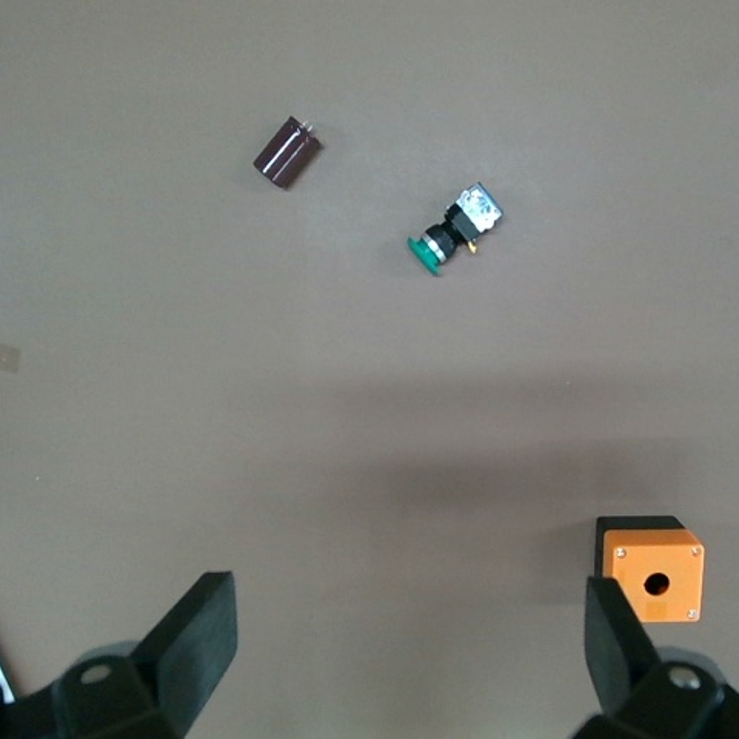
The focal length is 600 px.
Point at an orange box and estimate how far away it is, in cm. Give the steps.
Location: (655, 558)
Edge pixels: (650, 516), (650, 621)
Apparent size = 621 - 516 = 105 px
Physical size ≈ 9.1 cm
Distance from the camera = focal length × physical size / apparent size = 600 × 9.1 / 105 = 52.0 cm
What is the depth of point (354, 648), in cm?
58.4
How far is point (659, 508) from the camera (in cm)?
56.0
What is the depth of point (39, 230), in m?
0.515
